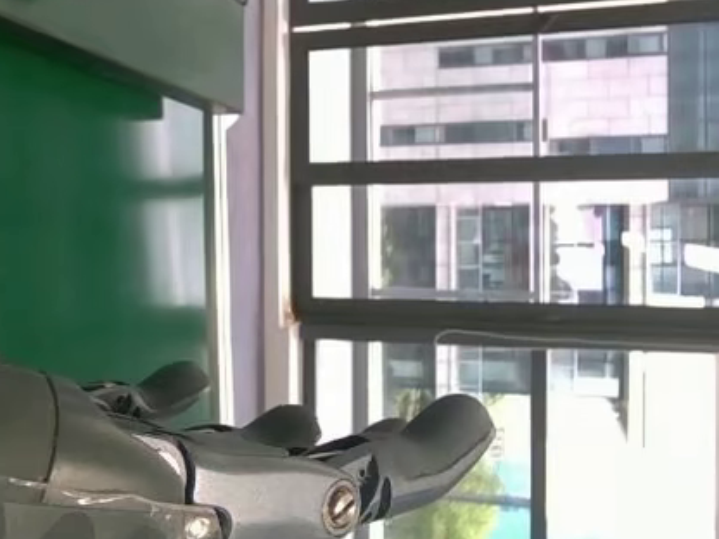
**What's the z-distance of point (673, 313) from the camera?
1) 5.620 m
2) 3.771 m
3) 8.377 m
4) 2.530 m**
4)

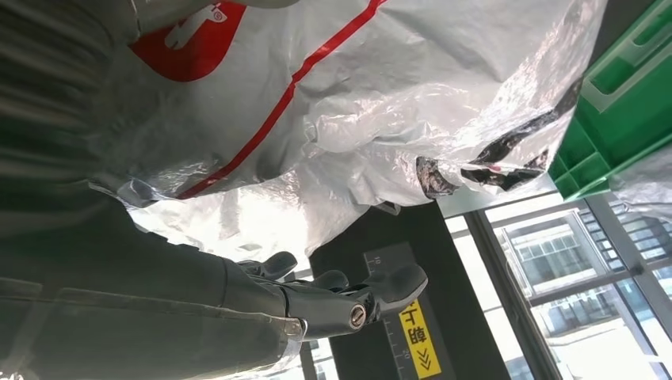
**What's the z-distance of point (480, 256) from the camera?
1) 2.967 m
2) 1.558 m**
1)

